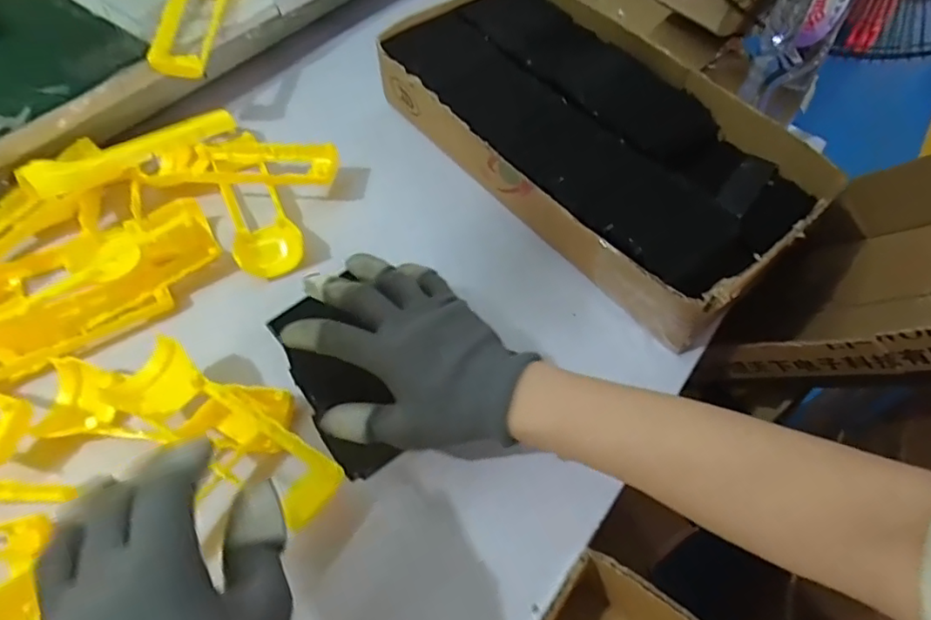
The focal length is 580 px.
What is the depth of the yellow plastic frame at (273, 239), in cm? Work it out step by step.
Edge pixels: (223, 142), (288, 273)
True size ≈ 12.7 cm
Size in pixels = √((288 - 223)² + (273 - 142)²) = 146 px
Distance from the camera = focal length · true size / size in pixels = 580 · 12.7 / 146 = 50.5 cm
